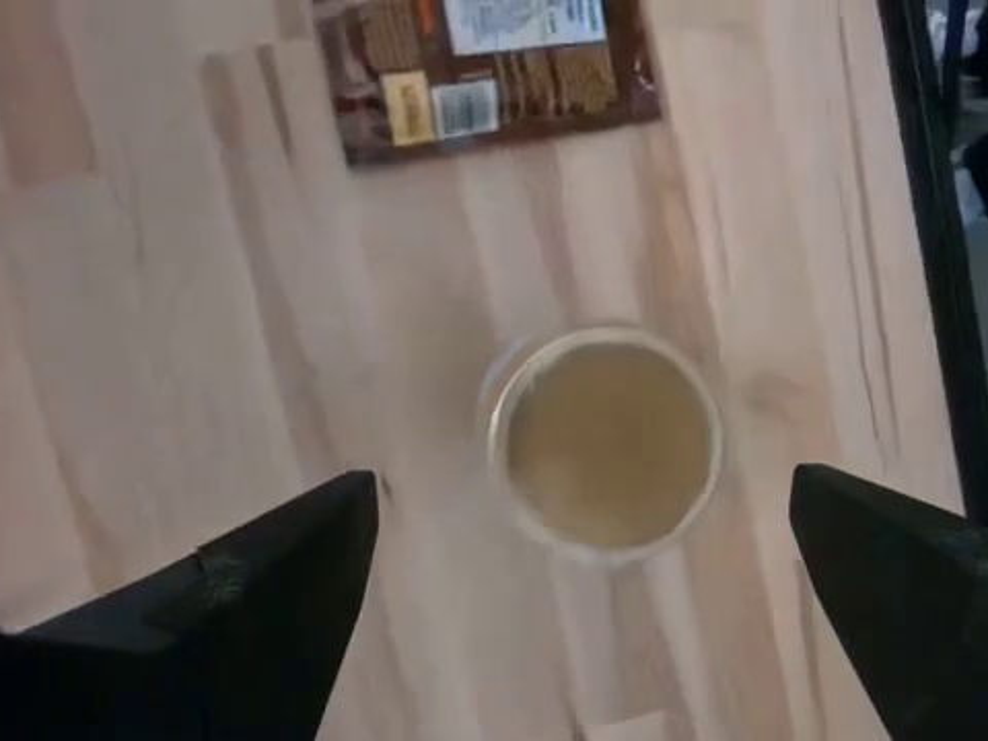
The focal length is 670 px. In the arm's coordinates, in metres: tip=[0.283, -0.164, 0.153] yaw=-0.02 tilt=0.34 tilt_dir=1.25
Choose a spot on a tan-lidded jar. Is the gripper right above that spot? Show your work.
Tan-lidded jar: pixel (600, 420)
Spot straight below the gripper: (536, 451)
Error right in the image ≈ 0.016 m
Error up in the image ≈ 0.007 m
Image right, in the arm's axes = (cos(yaw), sin(yaw)) = (cos(-0.02), sin(-0.02)) = (1.000, -0.020)
Image up, in the arm's axes = (-sin(yaw), cos(yaw)) = (0.020, 1.000)
Move = error right × image right + error up × image up = 0.016 × (1.000, -0.020) + 0.007 × (0.020, 1.000) = (0.016, 0.007) m
New position = tip + move = (0.283, -0.164) + (0.016, 0.007) = (0.299, -0.157) m
Distance to move = √(0.016² + 0.007²) = 0.017 m
Lined up (within 0.02 m)? 0.017 < 0.02, so yes
